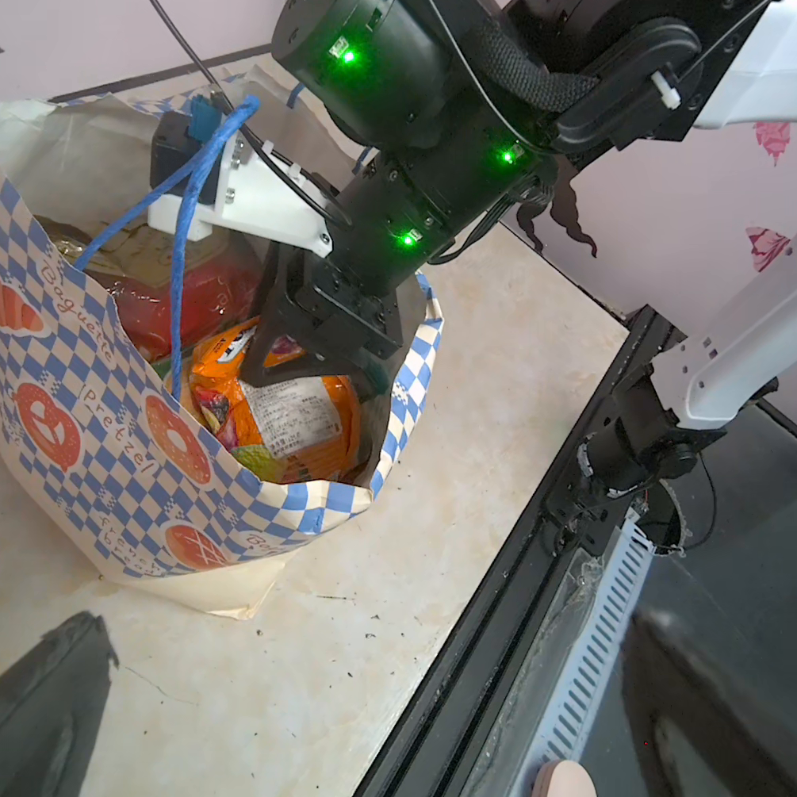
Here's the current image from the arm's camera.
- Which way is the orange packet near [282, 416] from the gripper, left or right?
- Relative to the gripper, the orange packet near [282, 416] is on the left.
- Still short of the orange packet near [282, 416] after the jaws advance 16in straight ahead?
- No
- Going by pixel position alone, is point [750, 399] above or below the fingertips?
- In the picture, point [750, 399] is above the fingertips.
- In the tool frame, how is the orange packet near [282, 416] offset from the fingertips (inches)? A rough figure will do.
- The hand-frame displacement from the fingertips to the orange packet near [282, 416] is 2in left, 4in down and 8in forward.
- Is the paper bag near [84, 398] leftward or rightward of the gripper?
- Measured against the claw, the paper bag near [84, 398] lies left.
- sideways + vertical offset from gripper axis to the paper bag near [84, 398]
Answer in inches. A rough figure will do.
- The in-plane displacement from the gripper axis to the paper bag near [84, 398] amounts to 5in left and 2in down.
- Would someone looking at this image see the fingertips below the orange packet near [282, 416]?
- Yes.
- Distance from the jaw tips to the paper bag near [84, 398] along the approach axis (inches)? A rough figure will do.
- The forward distance from the fingertips along the approach axis to the paper bag near [84, 398] is 6in.
